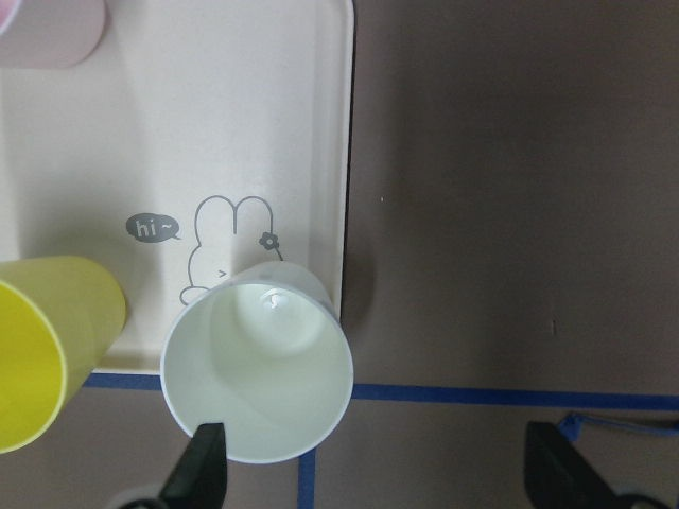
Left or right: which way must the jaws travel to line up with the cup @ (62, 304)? left
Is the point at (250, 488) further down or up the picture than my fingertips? down
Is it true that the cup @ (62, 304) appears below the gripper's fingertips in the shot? no
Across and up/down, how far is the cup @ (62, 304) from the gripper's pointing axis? left 0.129 m, then up 0.032 m
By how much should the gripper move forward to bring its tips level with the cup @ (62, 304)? 0.046 m
